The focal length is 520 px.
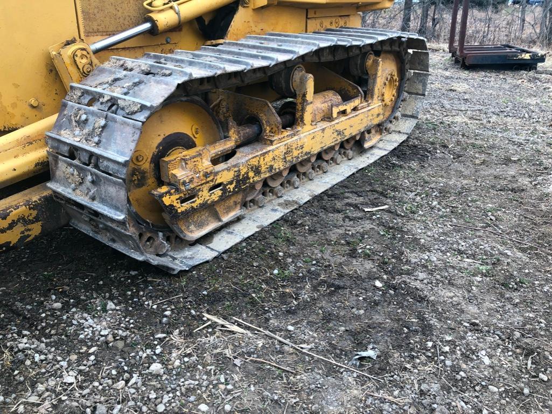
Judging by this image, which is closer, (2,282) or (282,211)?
(2,282)

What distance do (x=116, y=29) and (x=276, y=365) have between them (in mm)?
2656

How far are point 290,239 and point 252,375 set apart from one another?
4.88 ft

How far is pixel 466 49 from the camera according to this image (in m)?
12.3

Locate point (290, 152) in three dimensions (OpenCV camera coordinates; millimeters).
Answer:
(123, -462, 4422)

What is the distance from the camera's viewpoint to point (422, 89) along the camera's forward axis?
6.41 meters

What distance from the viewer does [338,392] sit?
2656mm

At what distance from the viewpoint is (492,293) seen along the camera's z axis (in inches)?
137

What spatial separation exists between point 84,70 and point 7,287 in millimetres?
1524

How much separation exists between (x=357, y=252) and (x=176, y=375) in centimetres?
173

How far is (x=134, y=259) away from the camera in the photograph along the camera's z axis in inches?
142

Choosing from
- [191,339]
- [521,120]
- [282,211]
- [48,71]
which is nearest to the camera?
[191,339]

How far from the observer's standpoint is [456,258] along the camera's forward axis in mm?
3895

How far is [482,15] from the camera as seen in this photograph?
19469mm

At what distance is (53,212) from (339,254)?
2.05m

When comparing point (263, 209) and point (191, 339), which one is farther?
point (263, 209)

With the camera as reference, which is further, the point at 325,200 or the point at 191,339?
the point at 325,200

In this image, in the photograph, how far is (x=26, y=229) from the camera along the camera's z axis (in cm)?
341

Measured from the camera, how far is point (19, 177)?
3.36 metres

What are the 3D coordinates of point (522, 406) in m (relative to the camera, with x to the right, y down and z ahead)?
(1.23, 1.00, 2.61)

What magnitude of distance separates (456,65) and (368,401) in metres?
10.9

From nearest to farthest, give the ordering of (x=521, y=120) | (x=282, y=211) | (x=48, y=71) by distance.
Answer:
(x=48, y=71) → (x=282, y=211) → (x=521, y=120)

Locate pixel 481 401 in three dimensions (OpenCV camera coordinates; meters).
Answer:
(1.04, 0.98, 2.62)
